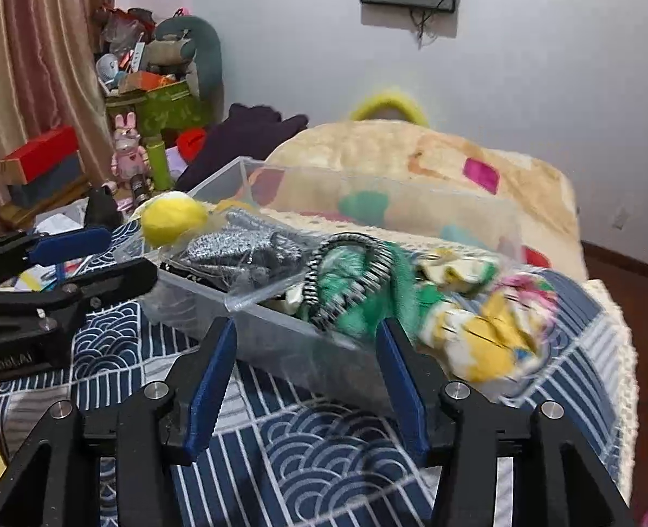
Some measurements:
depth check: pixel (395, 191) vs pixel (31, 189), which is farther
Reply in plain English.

Between pixel (395, 191) and pixel (31, 189), the one lying at greater depth is pixel (31, 189).

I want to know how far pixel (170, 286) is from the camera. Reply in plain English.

Seen from the camera, pixel (170, 286) lies at a depth of 184 mm.

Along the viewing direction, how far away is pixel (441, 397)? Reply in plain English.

Relative to the camera, pixel (441, 397) sits at a depth of 77 mm.

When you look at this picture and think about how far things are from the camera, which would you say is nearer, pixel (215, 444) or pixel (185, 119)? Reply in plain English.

The nearer to the camera, of pixel (215, 444) and pixel (185, 119), is pixel (215, 444).

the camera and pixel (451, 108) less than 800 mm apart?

no

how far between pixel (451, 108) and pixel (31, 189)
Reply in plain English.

distance from pixel (451, 108) to pixel (31, 189) is roughly 1621 mm

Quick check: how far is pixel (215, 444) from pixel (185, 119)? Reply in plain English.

Between pixel (215, 444) and pixel (185, 119), the distance is 1633 mm.

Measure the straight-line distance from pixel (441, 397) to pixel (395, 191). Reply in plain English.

Going straight from pixel (441, 397) to pixel (395, 191) covers 212 mm.

